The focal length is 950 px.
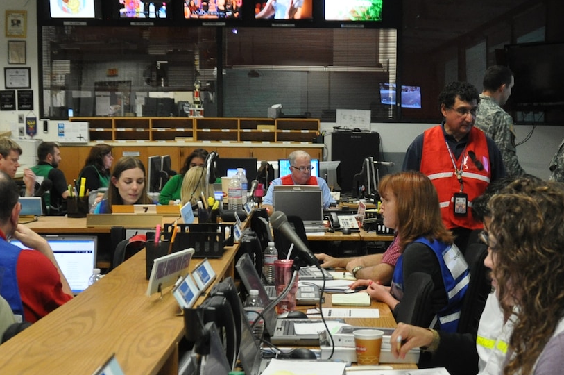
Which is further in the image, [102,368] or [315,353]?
[315,353]

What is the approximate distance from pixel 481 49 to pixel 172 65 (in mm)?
3673

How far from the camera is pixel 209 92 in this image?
1164 cm

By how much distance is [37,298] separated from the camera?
12.2 feet

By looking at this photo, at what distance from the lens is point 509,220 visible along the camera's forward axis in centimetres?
197

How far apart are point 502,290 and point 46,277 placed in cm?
220

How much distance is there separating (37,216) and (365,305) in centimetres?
257

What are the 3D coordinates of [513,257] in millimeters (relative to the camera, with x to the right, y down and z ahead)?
(482, 145, 1932)

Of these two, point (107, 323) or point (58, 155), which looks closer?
point (107, 323)

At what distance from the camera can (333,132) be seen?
978 cm

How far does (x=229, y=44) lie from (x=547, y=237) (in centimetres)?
997

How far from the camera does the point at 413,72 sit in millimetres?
11401

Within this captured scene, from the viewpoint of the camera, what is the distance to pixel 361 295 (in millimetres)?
4265

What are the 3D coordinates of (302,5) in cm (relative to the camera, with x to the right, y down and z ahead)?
(26, -209, 1129)

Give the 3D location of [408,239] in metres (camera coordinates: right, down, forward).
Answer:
(0.53, 0.22, 3.96)

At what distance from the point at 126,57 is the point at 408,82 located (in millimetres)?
3319

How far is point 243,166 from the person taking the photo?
351 inches

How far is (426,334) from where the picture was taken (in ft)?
9.67

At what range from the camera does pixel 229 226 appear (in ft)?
12.3

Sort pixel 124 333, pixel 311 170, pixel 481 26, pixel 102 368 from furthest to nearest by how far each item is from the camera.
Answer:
pixel 481 26
pixel 311 170
pixel 124 333
pixel 102 368

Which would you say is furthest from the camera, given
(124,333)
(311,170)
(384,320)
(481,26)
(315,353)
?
(481,26)

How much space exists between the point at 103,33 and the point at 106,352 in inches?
406

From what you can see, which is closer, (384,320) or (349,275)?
(384,320)
